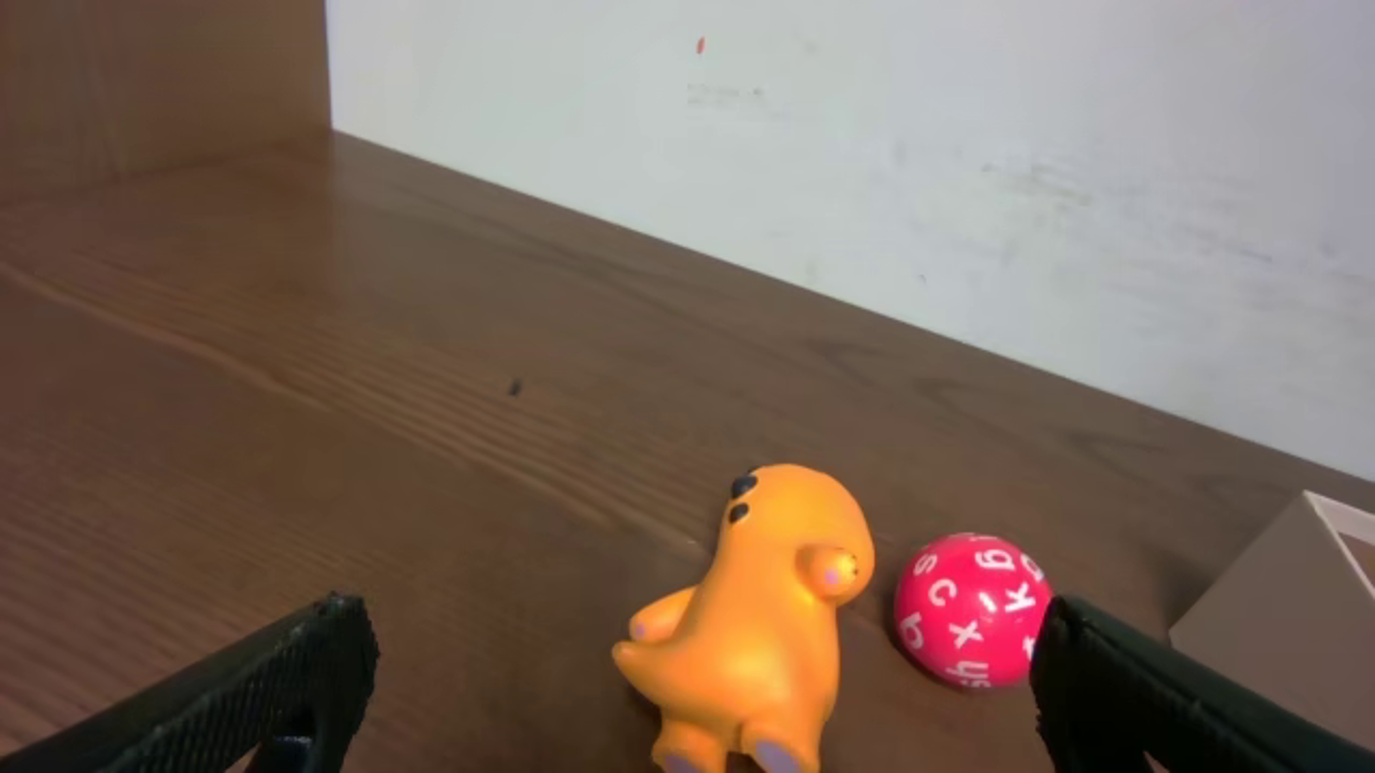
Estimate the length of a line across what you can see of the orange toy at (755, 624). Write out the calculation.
Physical size ~ 6.4 cm
Endpoints: (663, 599), (837, 647)
Size in the image = sqrt((837 - 663)**2 + (647 - 599)**2) = 180 px
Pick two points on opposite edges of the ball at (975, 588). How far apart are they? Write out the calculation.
Physical size ~ 6.2 cm
Endpoints: (947, 679), (991, 537)
Size in the image = sqrt((991 - 947)**2 + (679 - 537)**2) = 149 px
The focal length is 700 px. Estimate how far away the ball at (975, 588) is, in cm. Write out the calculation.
Distance = focal length * physical size / size in the image = 700 * 6.2 / 149 = 29.1 cm
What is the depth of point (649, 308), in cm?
52.8
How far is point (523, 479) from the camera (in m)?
0.351
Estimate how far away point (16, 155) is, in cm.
44.8
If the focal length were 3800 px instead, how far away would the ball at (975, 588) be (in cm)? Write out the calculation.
Distance = focal length * physical size / size in the image = 3800 * 6.2 / 149 = 158.1 cm
